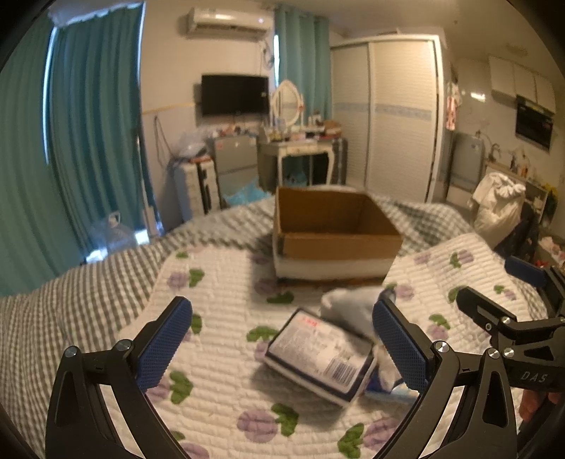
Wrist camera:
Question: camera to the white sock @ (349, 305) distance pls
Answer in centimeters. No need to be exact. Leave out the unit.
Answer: 24

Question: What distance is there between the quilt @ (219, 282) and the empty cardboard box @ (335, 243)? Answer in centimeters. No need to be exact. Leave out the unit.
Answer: 20

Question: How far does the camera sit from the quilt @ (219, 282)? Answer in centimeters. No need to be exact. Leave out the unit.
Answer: 36

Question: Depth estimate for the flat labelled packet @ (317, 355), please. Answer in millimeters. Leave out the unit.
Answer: 209

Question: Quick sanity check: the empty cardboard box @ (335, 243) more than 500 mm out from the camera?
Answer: no

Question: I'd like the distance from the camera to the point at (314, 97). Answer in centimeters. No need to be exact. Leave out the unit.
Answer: 228

